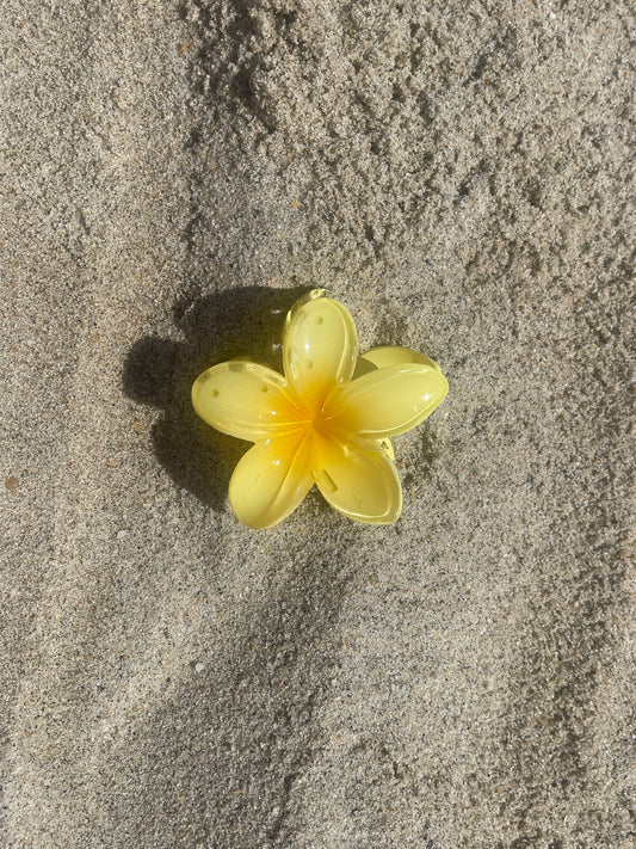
- Euclidean the yellow flower hair clip @ (319, 418)–the flower petal @ (319, 349): 2 centimetres
- the yellow flower hair clip @ (319, 418) width (real): 7 centimetres
- the flower petal @ (319, 349) longest dimension: 3 centimetres
- the flower petal @ (319, 349) breadth: 2 centimetres
- range to the flower petal @ (319, 349): 26 centimetres
